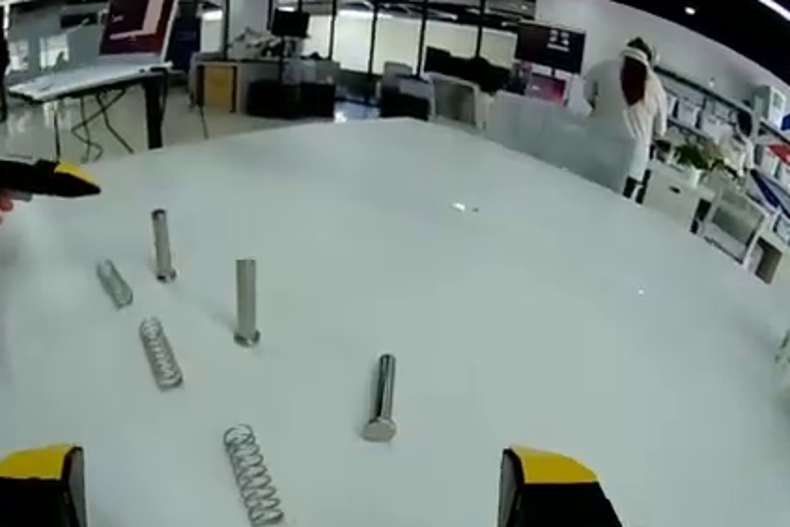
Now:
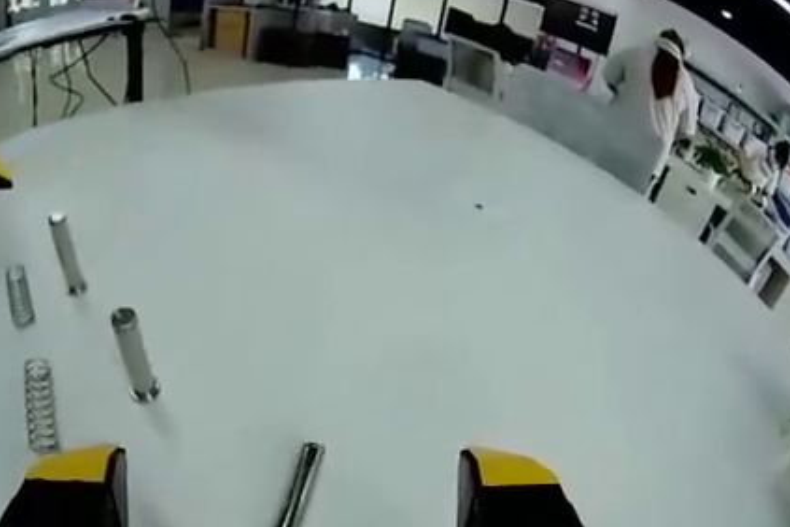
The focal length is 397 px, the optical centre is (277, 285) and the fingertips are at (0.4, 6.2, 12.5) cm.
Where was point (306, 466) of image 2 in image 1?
[386, 367]
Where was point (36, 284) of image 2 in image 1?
[126, 275]
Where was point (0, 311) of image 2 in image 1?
[97, 296]
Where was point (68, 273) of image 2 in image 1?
[159, 262]
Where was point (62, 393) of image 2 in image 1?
[175, 346]
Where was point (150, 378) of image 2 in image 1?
[254, 323]
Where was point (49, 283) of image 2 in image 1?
[138, 274]
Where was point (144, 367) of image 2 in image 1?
[252, 310]
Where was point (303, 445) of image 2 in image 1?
[380, 357]
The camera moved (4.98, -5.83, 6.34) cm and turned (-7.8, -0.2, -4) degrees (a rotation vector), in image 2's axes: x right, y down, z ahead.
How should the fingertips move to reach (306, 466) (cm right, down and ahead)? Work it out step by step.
In image 1: (386, 367)
Lens distortion: small
Corrected for the turn = (386, 367) rotated by (7.8, 0.2, 4) degrees = (381, 319)
Parallax in y = 319 - 466 = -147 px
Pixels from centre = 319 - 285 = 34 px
Depth = (focal length * move down - pixels from centre * move ahead) / parallax = (397 * (-5.83) - 34 * 6.34) / (-147) = (-2314.51 - 215.56) / (-147) = -2530.07 / (-147) = 17.2 cm
Right of the camera ≈ 1.3 cm
Down from the camera ≈ 8.5 cm
From the fingertips = (right, down, depth) - fingertips = (1.3, 8.5, 17.2) - (0.4, 6.2, 12.5) = (0.9, 2.3, 4.7) cm
Between the fingers? no
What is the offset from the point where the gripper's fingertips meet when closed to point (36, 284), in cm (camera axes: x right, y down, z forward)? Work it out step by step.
In image 1: (126, 275)
Lens distortion: too large to triangulate
Depth by eye ≈ 24.7 cm
Right of the camera ≈ -17.3 cm
Down from the camera ≈ 0.0 cm
From the fingertips = (right, down, depth) - fingertips = (-17.3, 0.0, 24.7) - (0.4, 6.2, 12.5) = (-17.7, -6.2, 12.2) cm
Between the fingers? no
